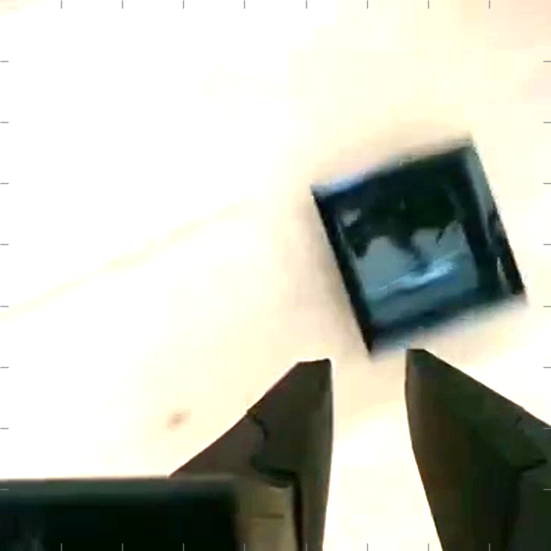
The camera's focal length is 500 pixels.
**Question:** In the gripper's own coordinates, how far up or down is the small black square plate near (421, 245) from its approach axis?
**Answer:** up: 0.006 metres

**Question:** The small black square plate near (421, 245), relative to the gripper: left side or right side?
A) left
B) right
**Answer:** B

